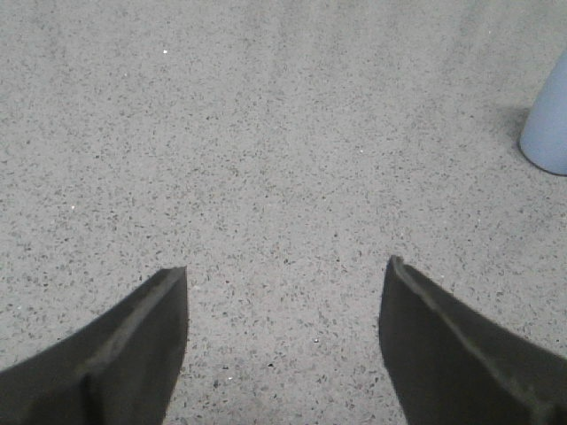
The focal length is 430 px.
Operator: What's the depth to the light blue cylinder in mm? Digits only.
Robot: 351
